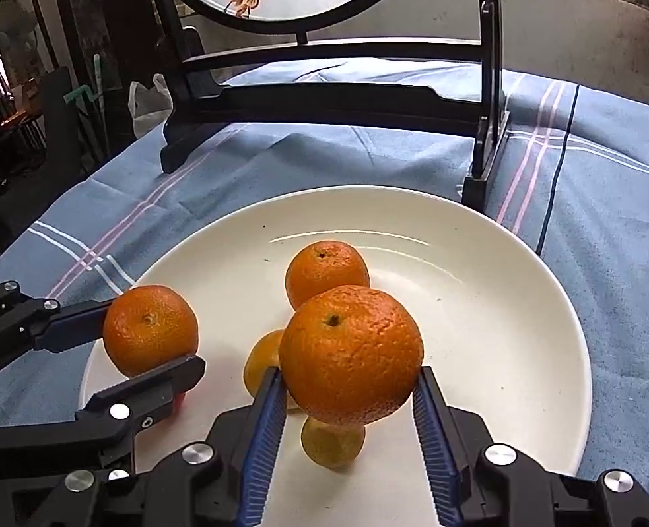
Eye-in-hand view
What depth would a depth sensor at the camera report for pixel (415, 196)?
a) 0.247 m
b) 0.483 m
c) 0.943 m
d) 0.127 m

a) 0.247 m

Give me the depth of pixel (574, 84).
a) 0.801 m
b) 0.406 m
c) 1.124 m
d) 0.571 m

b) 0.406 m

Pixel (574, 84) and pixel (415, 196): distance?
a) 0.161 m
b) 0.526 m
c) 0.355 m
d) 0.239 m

c) 0.355 m

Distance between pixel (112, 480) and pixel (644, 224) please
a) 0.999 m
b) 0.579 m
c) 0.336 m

c) 0.336 m

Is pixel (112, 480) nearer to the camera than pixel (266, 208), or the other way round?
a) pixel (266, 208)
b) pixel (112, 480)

b) pixel (112, 480)

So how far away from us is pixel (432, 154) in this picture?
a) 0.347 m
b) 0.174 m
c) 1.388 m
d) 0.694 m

a) 0.347 m

